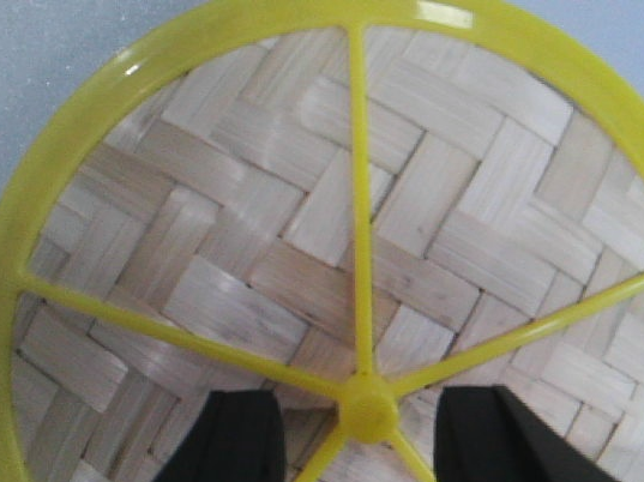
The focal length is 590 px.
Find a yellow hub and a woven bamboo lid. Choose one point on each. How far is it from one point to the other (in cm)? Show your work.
Yellow hub: pixel (369, 419), depth ≈ 14.2 cm
Woven bamboo lid: pixel (210, 257), depth ≈ 15.2 cm
Difference in the image plane ≈ 5.6 cm
Depth difference = 15.2 - 14.2 = 1.0 cm
Straight-line distance = √(difference in the image plane² + depth difference²) = √(5.6² + 1.0²) = 5.7 cm
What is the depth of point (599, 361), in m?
0.162
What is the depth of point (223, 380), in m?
0.150
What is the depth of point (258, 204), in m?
0.152
